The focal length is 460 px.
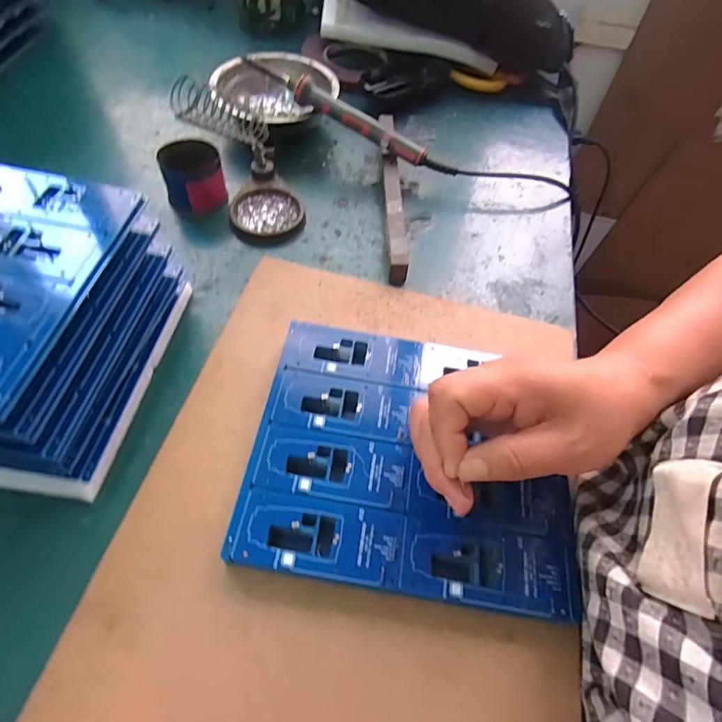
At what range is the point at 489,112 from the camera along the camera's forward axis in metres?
0.54

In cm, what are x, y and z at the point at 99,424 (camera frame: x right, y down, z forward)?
(-16.2, 3.9, 28.2)

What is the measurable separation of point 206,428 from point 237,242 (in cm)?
17.8

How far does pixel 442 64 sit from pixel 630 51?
0.29 metres

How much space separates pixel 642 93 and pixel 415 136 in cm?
40.3

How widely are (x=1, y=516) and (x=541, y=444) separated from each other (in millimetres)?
305

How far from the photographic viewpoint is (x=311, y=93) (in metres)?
0.43

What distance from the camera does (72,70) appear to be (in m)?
0.52

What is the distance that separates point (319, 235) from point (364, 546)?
0.890ft

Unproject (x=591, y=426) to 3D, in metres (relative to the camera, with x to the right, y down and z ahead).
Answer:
(0.106, 0.030, 0.210)

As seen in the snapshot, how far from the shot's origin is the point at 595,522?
24.3 cm

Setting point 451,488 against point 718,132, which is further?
point 718,132

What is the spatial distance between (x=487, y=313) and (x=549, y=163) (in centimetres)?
22.8

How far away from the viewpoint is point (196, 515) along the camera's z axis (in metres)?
0.27

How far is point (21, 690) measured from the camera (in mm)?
221

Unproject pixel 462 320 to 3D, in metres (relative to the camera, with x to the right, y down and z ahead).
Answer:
(0.081, -0.032, 0.365)

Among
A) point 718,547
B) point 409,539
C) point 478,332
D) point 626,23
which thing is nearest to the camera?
point 718,547

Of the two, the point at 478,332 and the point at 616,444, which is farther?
the point at 478,332

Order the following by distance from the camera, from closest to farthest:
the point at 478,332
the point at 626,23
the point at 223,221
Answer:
the point at 478,332, the point at 223,221, the point at 626,23

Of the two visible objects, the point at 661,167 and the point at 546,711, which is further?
the point at 661,167

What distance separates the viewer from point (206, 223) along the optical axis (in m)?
0.41

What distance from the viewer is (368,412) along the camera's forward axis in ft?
0.97

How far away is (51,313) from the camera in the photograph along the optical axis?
9.54 inches
